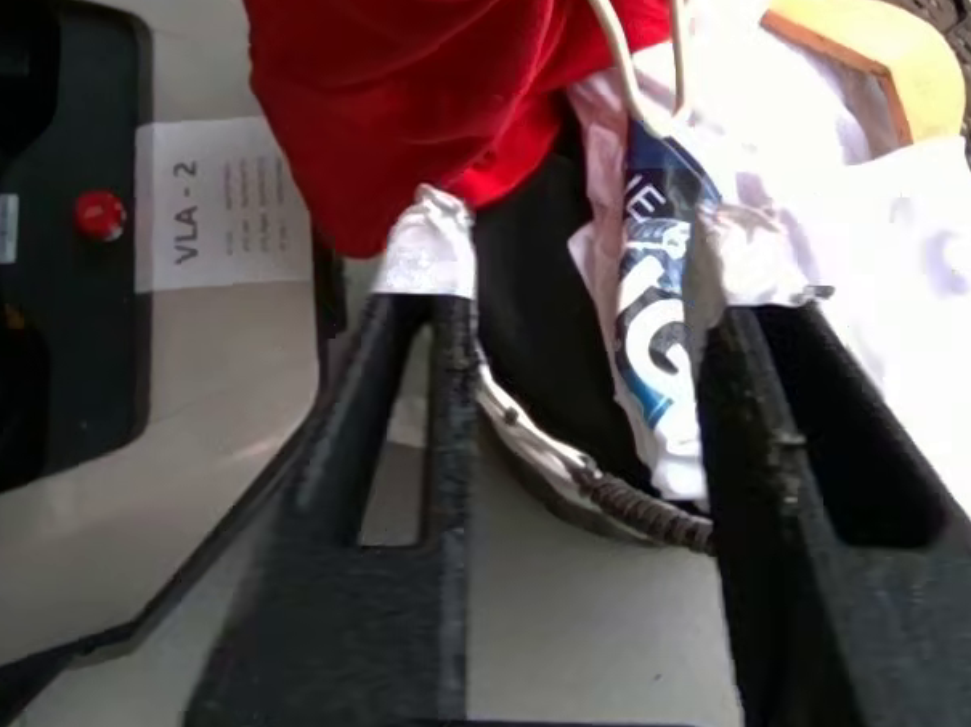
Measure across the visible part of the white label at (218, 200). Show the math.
True span ≈ 9.9 cm
Edges: (214, 121), (224, 285)
Span in pixels = √((224 - 214)² + (285 - 121)²) = 164 px
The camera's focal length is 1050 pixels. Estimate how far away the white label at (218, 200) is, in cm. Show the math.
Depth = focal length · true span / span in pixels = 1050 · 9.9 / 164 = 63.4 cm
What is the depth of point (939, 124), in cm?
54.5
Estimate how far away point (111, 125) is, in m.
0.612
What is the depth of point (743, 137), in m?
0.521
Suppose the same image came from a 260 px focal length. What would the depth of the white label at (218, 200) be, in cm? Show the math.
Depth = focal length · true span / span in pixels = 260 · 9.9 / 164 = 15.7 cm
